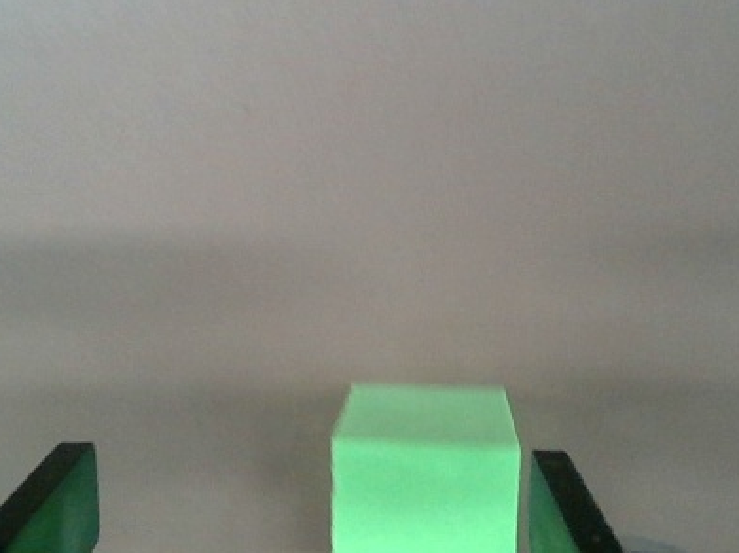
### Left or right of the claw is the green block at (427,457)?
right

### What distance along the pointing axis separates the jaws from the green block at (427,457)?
6.1 centimetres

